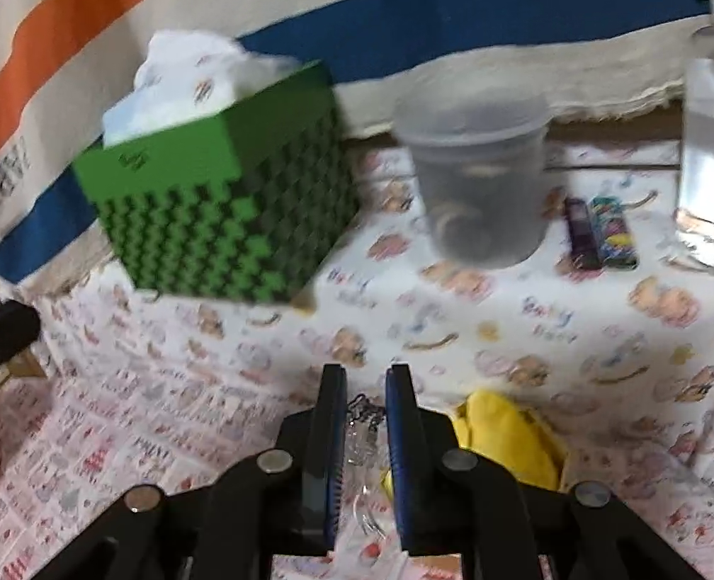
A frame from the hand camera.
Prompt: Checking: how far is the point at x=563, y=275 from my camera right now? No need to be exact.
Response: about 24 cm

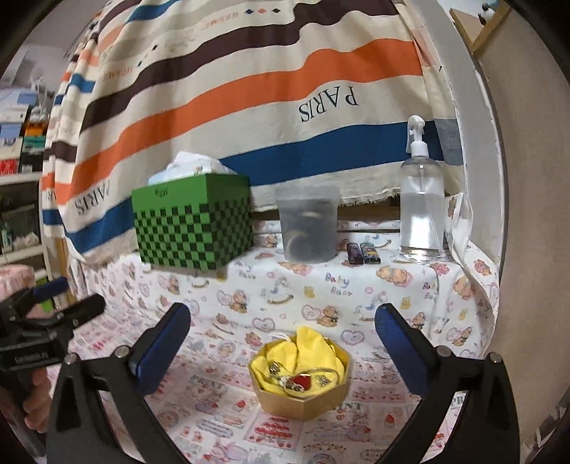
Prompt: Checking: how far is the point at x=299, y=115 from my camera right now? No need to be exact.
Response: about 33 cm

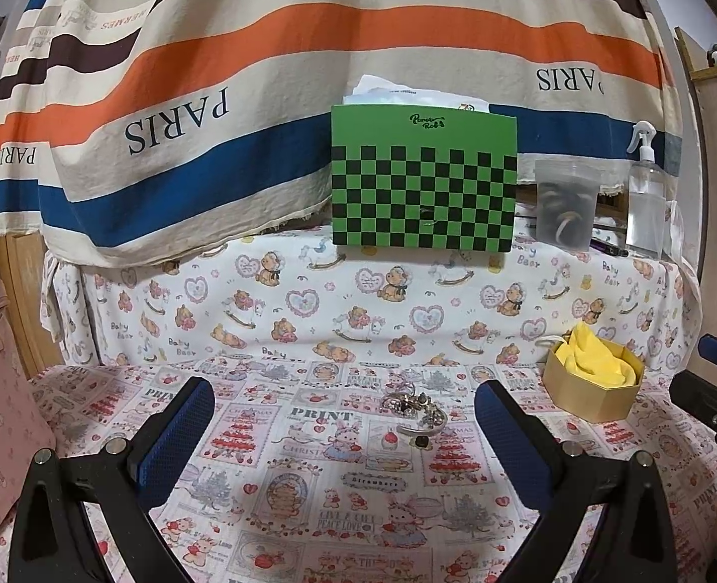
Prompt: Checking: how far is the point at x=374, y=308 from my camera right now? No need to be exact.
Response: about 32 cm

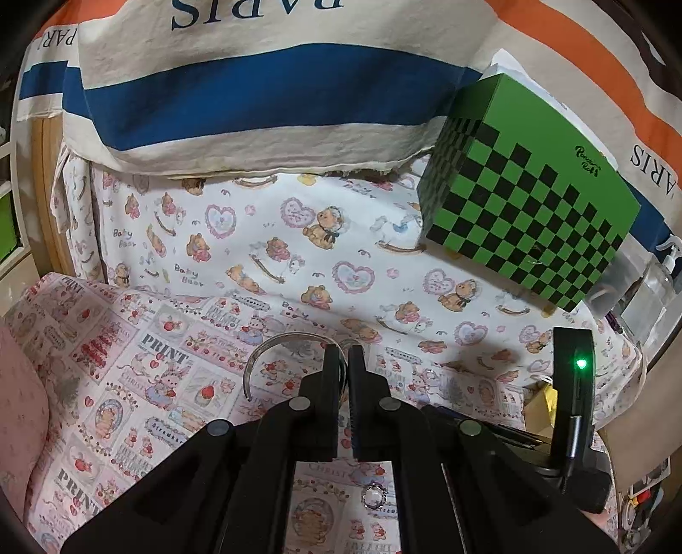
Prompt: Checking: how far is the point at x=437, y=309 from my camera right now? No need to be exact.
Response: about 23 cm

